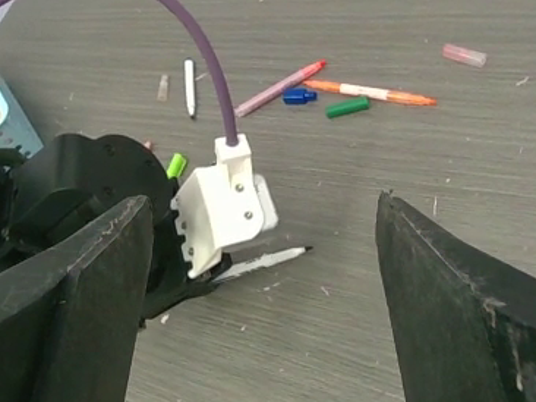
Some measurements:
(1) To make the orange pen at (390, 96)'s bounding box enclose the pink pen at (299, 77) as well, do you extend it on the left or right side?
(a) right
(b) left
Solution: b
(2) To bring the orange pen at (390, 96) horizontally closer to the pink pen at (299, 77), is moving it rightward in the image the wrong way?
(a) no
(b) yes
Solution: b
